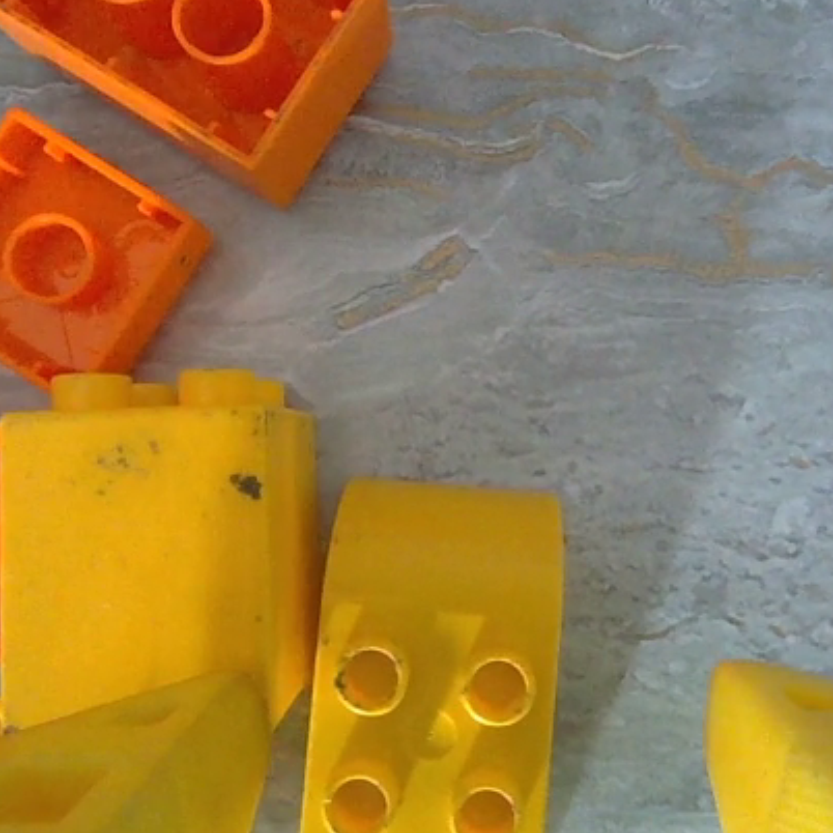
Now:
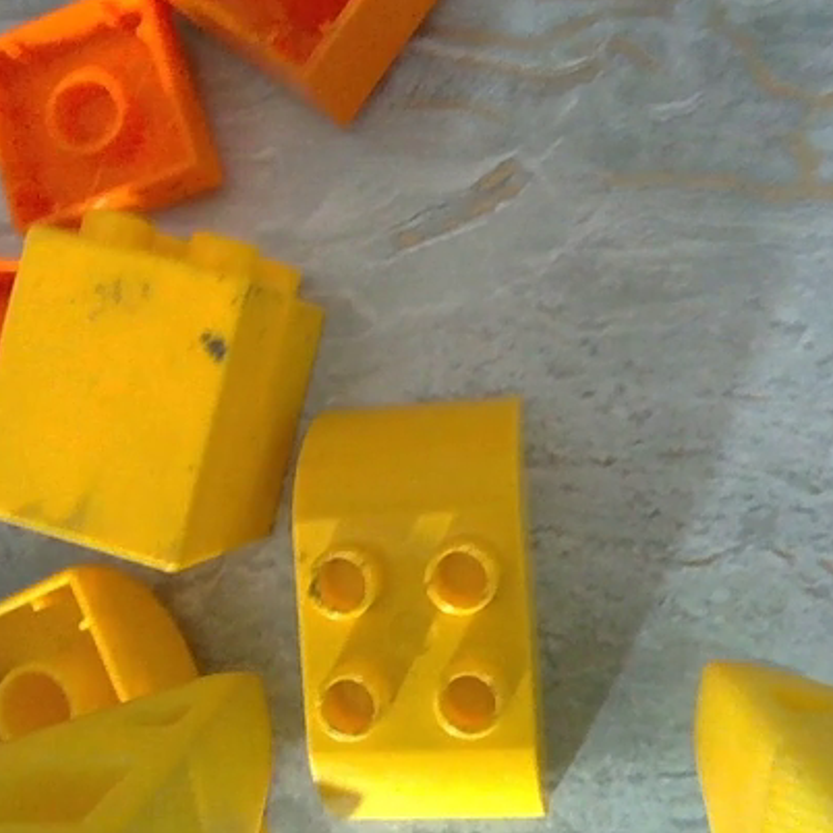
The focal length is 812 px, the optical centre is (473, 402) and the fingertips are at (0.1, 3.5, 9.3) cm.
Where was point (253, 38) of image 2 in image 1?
[193, 127]
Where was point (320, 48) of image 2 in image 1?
[265, 138]
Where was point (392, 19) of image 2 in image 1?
[334, 103]
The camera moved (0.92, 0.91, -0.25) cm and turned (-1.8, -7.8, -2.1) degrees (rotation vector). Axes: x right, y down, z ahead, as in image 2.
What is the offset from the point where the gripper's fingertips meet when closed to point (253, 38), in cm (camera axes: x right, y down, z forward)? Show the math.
Same point in image 1: (193, 127)
Lens distortion: small
Corrected for the turn = (193, 127) rotated by (1.8, 7.8, 2.1) degrees = (320, 101)
Disparity in x = 320 - 253 = 67 px
Pixels from centre = 320 - 473 = -153 px
Depth = (focal length · move right - pixels from centre · move ahead) / disparity = (812 · 0.92 - (-153) · (-0.25)) / 67 = (747.04 - 38.25) / 67 = 708.79 / 67 = 10.6 cm
Right of the camera = (x - centre x) · depth / focal length = (253 - 473) · 10.6 / 812 = -2.9 cm
Down from the camera = (y - centre y) · depth / focal length = (38 - 402) · 10.6 / 812 = -4.8 cm
From the fingertips = (right, down, depth) - fingertips = (-2.9, -4.8, 10.6) - (0.1, 3.5, 9.3) = (-3.0, -8.3, 1.3) cm
Would closing now pinch that exact spot? no
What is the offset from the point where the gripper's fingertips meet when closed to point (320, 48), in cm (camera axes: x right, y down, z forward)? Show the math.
Same point in image 1: (265, 138)
Lens distortion: small
Corrected for the turn = (265, 138) rotated by (1.8, 7.8, 2.1) degrees = (388, 111)
Disparity in x = 388 - 320 = 68 px
Pixels from centre = 388 - 473 = -85 px
Depth = (focal length · move right - pixels from centre · move ahead) / disparity = (812 · 0.92 - (-85) · (-0.25)) / 68 = (747.04 - 21.25) / 68 = 725.79 / 68 = 10.7 cm
Right of the camera = (x - centre x) · depth / focal length = (320 - 473) · 10.7 / 812 = -2.0 cm
Down from the camera = (y - centre y) · depth / focal length = (48 - 402) · 10.7 / 812 = -4.7 cm
From the fingertips = (right, down, depth) - fingertips = (-2.0, -4.7, 10.7) - (0.1, 3.5, 9.3) = (-2.1, -8.2, 1.4) cm
Would closing now pinch that exact spot? no
